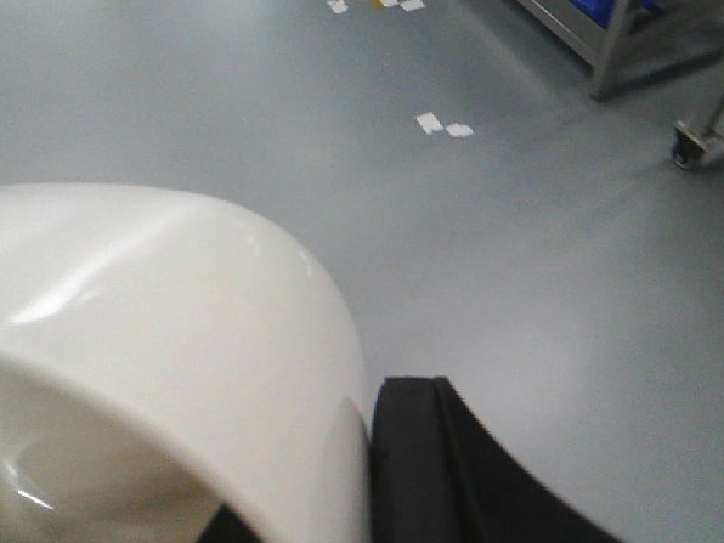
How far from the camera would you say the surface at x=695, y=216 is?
1.306m

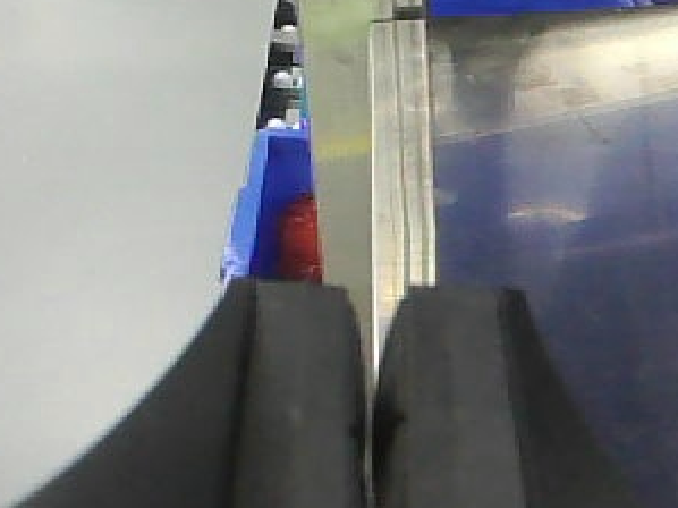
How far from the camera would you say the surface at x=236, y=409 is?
0.094m

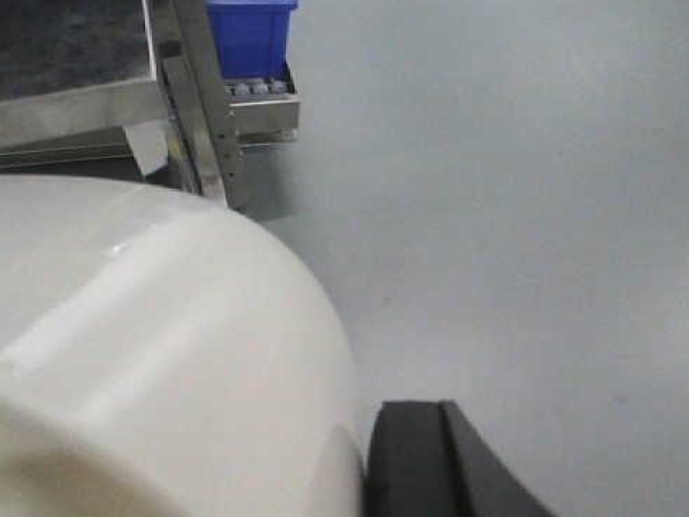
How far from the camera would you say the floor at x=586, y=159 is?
1.598m

